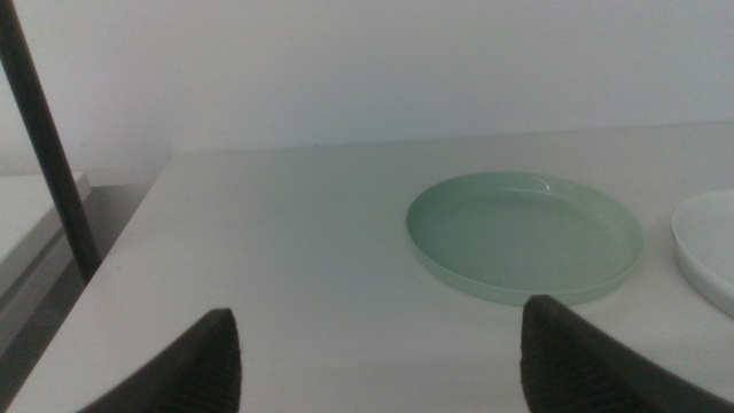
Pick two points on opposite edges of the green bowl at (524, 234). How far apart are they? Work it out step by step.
Real size ~ 17.9 cm
Opposite edges: (411, 239), (642, 239)
Size in the image = 642 - 411 = 231 px
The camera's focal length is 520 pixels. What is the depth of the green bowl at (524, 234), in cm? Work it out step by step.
Depth = focal length * real size / size in the image = 520 * 17.9 / 231 = 40.3 cm
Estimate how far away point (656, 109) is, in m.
0.624
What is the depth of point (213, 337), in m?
0.100
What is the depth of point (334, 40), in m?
0.570
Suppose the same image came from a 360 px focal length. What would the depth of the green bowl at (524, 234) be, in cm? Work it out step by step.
Depth = focal length * real size / size in the image = 360 * 17.9 / 231 = 27.9 cm
